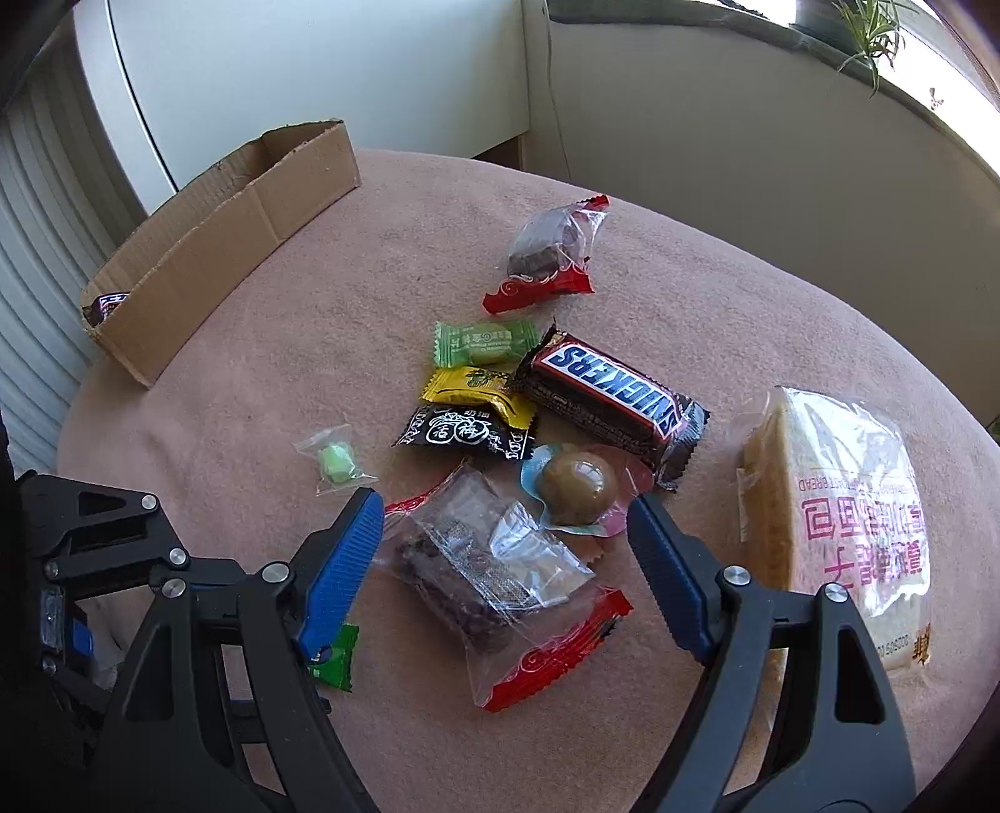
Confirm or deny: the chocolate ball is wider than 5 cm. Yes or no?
no
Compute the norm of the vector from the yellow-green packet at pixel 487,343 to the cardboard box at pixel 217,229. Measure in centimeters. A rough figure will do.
20 cm
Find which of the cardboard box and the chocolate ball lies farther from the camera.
the cardboard box
